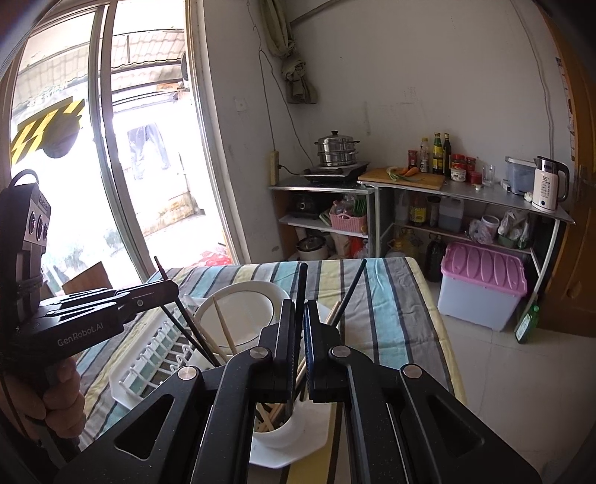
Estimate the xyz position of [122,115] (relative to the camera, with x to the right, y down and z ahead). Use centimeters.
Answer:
(-220.5, -171.0, 189.0)

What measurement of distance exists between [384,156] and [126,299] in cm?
159.4

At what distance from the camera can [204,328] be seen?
30.6 cm

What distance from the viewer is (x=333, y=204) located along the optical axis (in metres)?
1.389

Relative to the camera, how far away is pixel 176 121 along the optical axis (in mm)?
2498

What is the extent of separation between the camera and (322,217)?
1415 mm

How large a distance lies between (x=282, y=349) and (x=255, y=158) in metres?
1.466

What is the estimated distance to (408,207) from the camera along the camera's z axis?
4.268 ft

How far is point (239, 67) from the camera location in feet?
3.549

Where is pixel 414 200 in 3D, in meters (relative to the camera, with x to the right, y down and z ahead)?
(0.727, -0.303, 1.264)

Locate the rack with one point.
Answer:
[149,369]

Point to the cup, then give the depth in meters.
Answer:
[294,428], 0.187 meters

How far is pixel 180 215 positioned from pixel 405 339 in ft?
11.492

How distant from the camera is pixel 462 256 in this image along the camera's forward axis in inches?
41.21

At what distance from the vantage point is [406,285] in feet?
1.382

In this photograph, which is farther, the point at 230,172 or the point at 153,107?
the point at 153,107

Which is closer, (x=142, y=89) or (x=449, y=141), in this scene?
(x=449, y=141)

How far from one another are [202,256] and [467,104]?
8.560 feet

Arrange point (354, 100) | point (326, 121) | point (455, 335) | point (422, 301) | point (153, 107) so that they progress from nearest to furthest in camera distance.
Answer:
point (422, 301) < point (455, 335) < point (354, 100) < point (326, 121) < point (153, 107)
